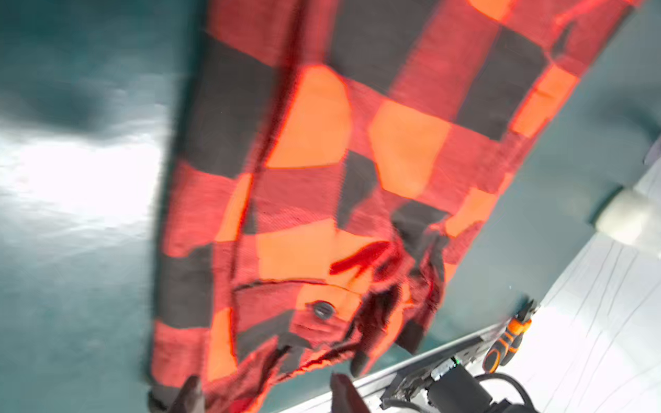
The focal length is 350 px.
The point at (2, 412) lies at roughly 0.132 metres from the camera.
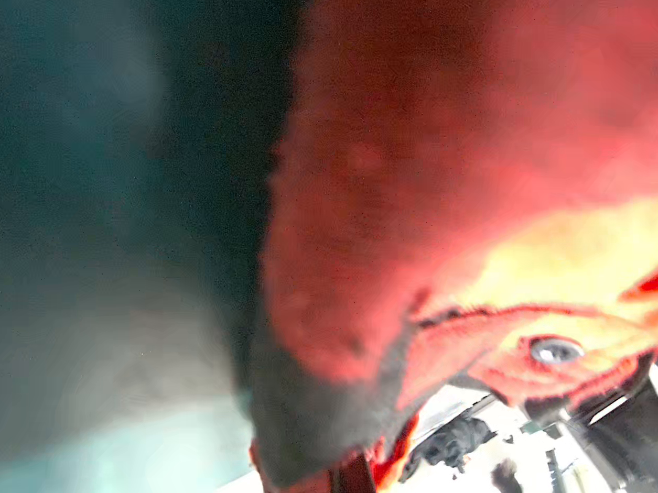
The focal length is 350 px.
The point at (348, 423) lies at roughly 0.071 metres from the camera.
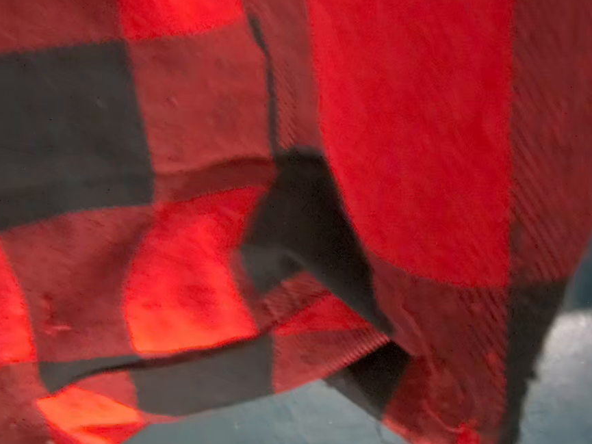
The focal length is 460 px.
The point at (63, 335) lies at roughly 0.132 metres from the camera.
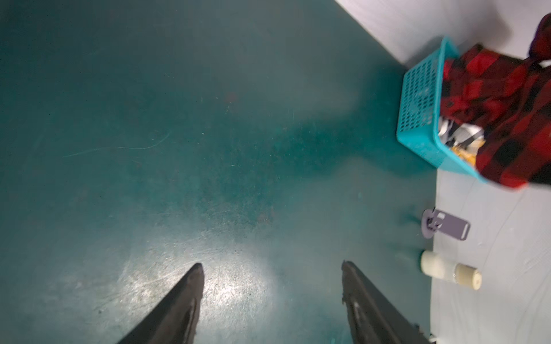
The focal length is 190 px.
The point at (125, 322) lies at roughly 0.223 metres from the camera.
